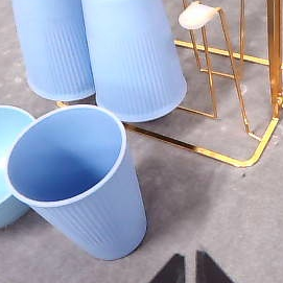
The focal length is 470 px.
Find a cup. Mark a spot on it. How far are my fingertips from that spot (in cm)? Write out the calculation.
Where the fingertips would meet: pixel (191, 269), depth ≈ 12.3 cm
Cup: pixel (80, 181), depth ≈ 37.3 cm
Ahead = object depth − fingertip depth = 37.3 − 12.3 = 25.0 cm
Right of the fingertips ≈ -8.6 cm
Down from the fingertips ≈ -1.0 cm
Straight-line distance = √(ahead² + right² + down²) = √(25.0² + (-8.6)² + (-1.0)²) = 26.5 cm
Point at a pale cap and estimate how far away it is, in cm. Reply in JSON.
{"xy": [195, 15], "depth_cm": 31.1}
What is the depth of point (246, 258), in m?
0.355
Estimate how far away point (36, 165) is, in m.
0.334
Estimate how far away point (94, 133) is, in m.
0.340
